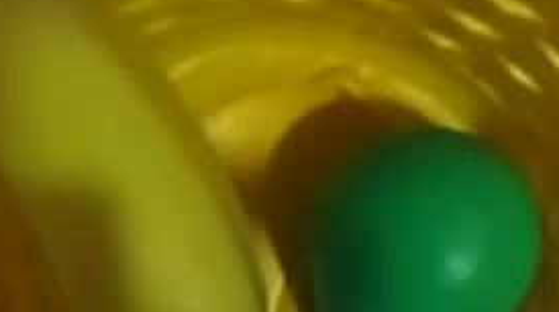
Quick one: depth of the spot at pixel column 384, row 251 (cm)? 20.6 cm
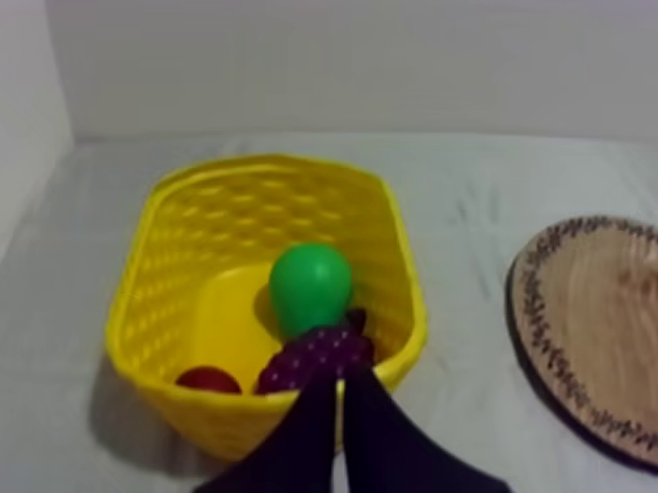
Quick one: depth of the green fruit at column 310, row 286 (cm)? 37.7 cm
